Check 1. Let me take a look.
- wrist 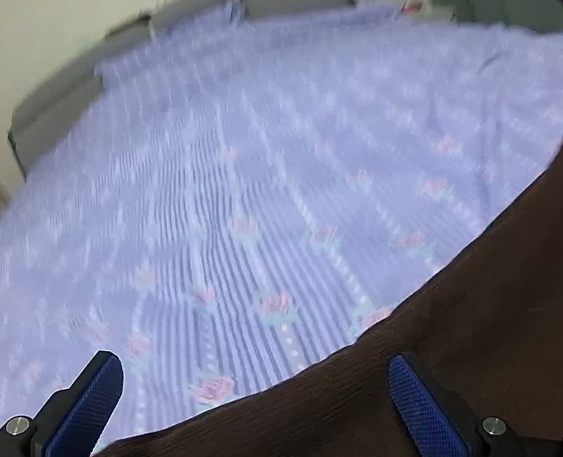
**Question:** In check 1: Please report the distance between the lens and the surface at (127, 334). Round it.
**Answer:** 24 cm

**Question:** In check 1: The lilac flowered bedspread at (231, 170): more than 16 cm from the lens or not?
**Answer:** yes

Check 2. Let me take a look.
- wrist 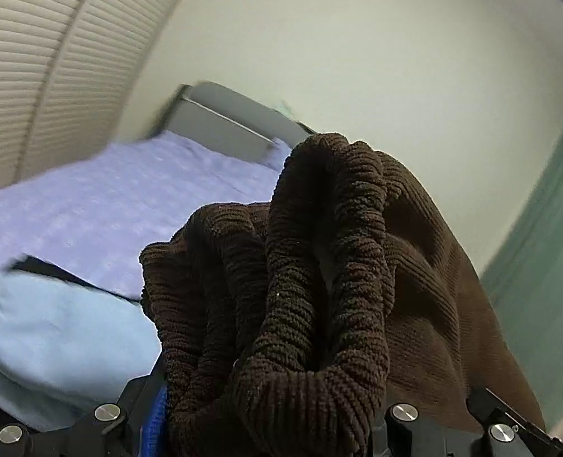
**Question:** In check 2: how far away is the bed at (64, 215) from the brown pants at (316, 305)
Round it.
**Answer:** 81 cm

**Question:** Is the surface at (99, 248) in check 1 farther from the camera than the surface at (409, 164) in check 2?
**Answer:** no

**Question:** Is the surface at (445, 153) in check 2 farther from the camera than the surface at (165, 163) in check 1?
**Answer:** yes

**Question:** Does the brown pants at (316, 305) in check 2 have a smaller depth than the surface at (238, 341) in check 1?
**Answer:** yes

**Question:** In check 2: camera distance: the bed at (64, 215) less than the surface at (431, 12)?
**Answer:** yes

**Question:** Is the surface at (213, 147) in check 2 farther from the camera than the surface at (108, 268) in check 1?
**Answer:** yes

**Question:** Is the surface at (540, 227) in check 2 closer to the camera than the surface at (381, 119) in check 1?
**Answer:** no

